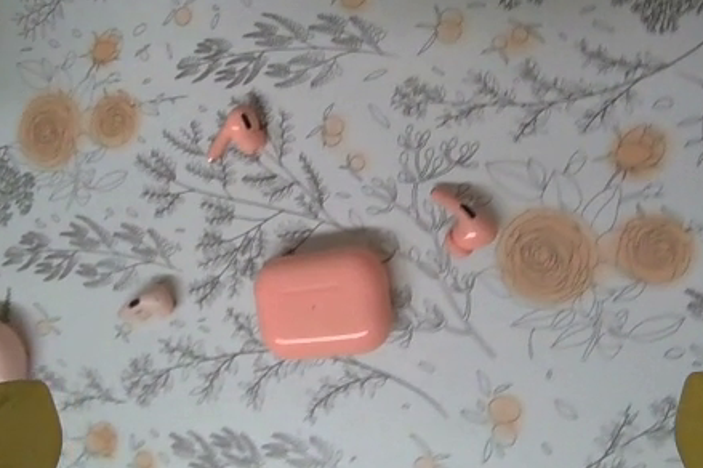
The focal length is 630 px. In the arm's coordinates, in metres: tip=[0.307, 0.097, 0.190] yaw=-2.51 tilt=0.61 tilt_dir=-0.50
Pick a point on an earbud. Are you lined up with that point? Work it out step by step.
Earbud: pixel (474, 231)
Spot straight below the gripper: (484, 295)
Offset right in the image ≈ -0.002 m
Offset up in the image ≈ 0.026 m
Image right, in the arm's axes = (cos(yaw), sin(yaw)) = (cos(-2.51), sin(-2.51)) = (-0.807, -0.590)
Image up, in the arm's axes = (-sin(yaw), cos(yaw)) = (0.590, -0.807)
Move = offset right · image right + offset up · image up = -0.002 · (-0.807, -0.590) + 0.026 · (0.590, -0.807) = (0.017, -0.020) m
Goal = tip + move = (0.307, 0.097) + (0.017, -0.020) = (0.324, 0.077) m
Distance to move = √(0.017² + (-0.020)²) = 0.026 m
Lined up (within 0.02 m)? 0.026 ≥ 0.02, so no
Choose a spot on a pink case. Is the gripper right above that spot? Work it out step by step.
Pink case: pixel (321, 302)
Spot straight below the gripper: (484, 295)
Offset right in the image ≈ -0.066 m
Offset up in the image ≈ -0.002 m
Image right, in the arm's axes = (cos(yaw), sin(yaw)) = (cos(-2.51), sin(-2.51)) = (-0.807, -0.590)
Image up, in the arm's axes = (-sin(yaw), cos(yaw)) = (0.590, -0.807)
Move = offset right · image right + offset up · image up = -0.066 · (-0.807, -0.590) + (-0.002) · (0.590, -0.807) = (0.052, 0.041) m
Goal = tip + move = (0.307, 0.097) + (0.052, 0.041) = (0.359, 0.138) m
Distance to move = √(0.052² + 0.041²) = 0.066 m
Lined up (within 0.02 m)? 0.066 ≥ 0.02, so no
